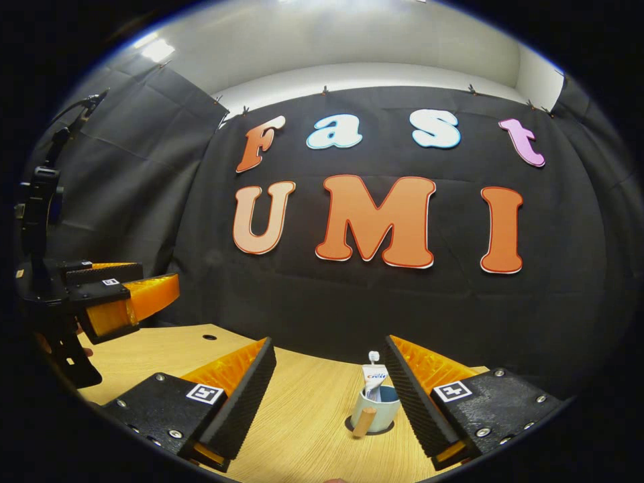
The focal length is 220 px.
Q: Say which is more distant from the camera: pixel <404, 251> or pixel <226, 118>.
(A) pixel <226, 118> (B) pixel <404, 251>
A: (A) pixel <226, 118>
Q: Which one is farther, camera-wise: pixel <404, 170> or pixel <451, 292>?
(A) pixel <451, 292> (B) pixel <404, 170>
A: (B) pixel <404, 170>
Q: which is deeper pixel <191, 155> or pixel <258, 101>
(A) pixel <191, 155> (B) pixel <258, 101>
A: (B) pixel <258, 101>
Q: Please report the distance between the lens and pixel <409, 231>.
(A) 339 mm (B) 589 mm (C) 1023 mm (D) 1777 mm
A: (B) 589 mm
